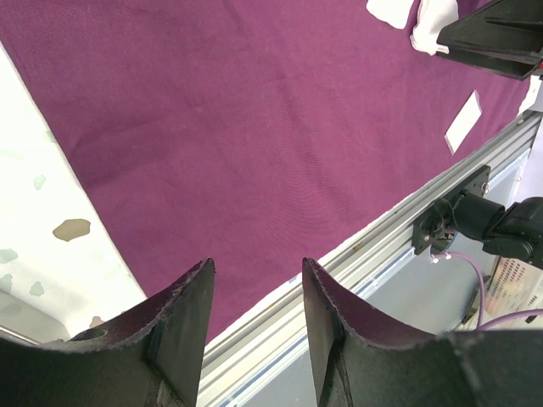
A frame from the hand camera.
What's the lateral misalignment of the maroon cloth at (242, 133) relative to the jaws (centimeters)? Answer in JSON. Use signs: + is right. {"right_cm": -1.5}
Estimate the distance from the camera to the maroon cloth at (242, 133). In centimeters, please. Answer in JSON. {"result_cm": 23.1}
